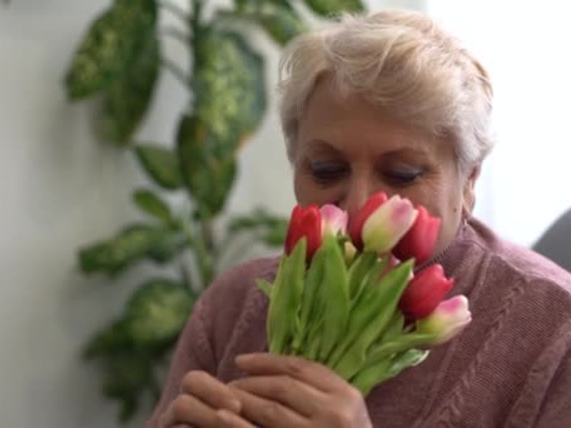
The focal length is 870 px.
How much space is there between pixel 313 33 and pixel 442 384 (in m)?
0.44

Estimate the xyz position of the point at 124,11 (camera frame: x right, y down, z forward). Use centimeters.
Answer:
(-39, -48, 209)

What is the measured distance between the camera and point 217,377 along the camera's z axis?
1154mm

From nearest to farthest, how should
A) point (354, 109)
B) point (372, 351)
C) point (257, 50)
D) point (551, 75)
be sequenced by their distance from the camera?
point (372, 351)
point (354, 109)
point (551, 75)
point (257, 50)

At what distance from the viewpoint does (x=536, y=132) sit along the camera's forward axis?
2.00 m

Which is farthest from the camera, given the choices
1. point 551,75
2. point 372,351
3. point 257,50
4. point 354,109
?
point 257,50

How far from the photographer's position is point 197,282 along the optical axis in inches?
101

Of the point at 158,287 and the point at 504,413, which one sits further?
the point at 158,287

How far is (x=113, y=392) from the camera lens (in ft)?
7.67

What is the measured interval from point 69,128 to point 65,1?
32 centimetres

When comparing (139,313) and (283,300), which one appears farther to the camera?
(139,313)

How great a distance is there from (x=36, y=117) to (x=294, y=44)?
1.32m

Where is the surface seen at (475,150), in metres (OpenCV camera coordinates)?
(0.22, -0.07, 1.00)

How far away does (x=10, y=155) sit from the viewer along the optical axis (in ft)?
7.11

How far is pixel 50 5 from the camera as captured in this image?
7.19 feet

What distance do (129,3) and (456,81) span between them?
1.33 metres

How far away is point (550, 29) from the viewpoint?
197cm

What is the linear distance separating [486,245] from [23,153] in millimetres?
1424

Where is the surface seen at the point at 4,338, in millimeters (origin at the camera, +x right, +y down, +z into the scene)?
(-718, 318, 2231)

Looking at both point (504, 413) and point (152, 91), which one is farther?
point (152, 91)

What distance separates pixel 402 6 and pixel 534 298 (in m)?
1.69

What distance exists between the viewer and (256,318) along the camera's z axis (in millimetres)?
1159

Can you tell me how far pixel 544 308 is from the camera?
3.24 feet
